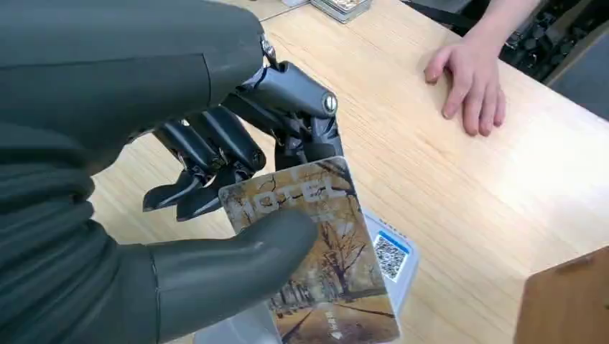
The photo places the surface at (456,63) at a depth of 412 millimetres.
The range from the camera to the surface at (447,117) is 399 millimetres.
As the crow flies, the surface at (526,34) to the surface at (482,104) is 1752 millimetres.
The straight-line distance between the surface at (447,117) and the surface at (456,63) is 80 millimetres.
